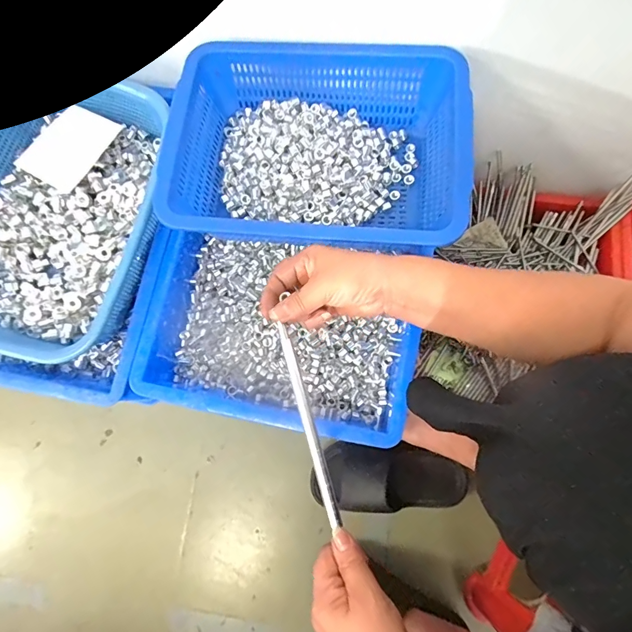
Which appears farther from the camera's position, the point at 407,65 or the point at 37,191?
the point at 37,191

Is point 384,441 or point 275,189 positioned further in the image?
point 275,189

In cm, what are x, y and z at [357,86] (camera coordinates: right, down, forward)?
(4.9, -27.2, 46.8)

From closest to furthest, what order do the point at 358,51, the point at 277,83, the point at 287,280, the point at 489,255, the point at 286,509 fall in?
the point at 287,280 < the point at 358,51 < the point at 277,83 < the point at 489,255 < the point at 286,509

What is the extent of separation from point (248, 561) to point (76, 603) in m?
0.314

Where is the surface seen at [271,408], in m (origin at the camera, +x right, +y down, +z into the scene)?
(-0.054, 0.112, 0.482)

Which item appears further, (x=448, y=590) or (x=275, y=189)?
(x=448, y=590)

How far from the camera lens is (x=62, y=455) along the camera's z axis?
74.8 centimetres

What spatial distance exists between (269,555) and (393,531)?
0.218m

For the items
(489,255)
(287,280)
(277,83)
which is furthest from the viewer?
(489,255)

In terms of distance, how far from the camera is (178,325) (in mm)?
512

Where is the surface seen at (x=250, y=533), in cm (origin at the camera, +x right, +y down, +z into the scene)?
(-11.4, 38.1, 69.3)

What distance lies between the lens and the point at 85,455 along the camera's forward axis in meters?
0.745

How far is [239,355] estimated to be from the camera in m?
0.502

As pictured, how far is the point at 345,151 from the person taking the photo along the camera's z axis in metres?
0.474

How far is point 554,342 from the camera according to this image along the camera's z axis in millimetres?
324

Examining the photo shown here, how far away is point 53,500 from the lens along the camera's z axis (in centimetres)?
72.9

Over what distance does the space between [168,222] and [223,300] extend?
0.498 ft

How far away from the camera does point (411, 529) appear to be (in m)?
0.669

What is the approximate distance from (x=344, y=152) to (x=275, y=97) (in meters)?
0.114

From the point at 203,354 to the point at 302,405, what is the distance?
0.658ft

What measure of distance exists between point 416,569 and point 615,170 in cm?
69.9

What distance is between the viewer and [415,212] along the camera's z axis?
467 millimetres
